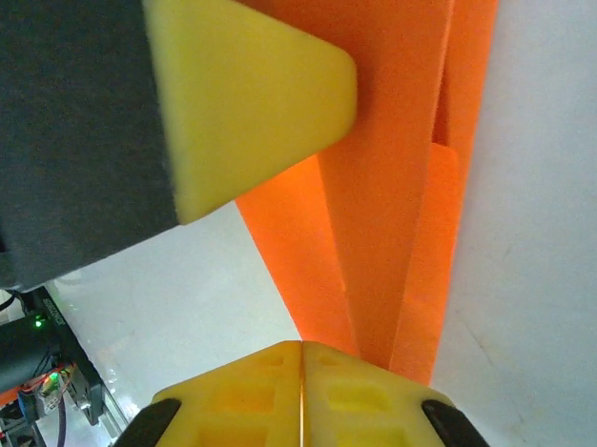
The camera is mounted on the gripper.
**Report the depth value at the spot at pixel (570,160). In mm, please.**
Roughly 63 mm from the viewpoint.

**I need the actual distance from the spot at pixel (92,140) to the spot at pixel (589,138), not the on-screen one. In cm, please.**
7.6 cm or so.

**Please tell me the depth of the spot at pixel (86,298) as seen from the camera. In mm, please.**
294 mm from the camera.

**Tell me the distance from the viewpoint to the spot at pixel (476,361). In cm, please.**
Depth: 8.3 cm.

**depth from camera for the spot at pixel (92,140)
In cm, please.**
The depth is 5.1 cm.

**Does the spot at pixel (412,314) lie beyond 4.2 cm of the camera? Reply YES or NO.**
YES

